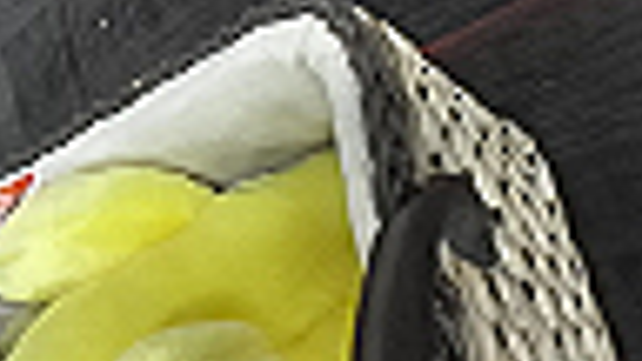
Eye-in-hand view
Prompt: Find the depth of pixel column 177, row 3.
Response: Somewhere near 31.1 in.

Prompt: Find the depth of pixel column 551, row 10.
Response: Somewhere near 22.1 in.

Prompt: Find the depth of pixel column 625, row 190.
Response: Somewhere near 21.2 in.

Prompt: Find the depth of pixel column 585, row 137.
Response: Somewhere near 21.8 in.

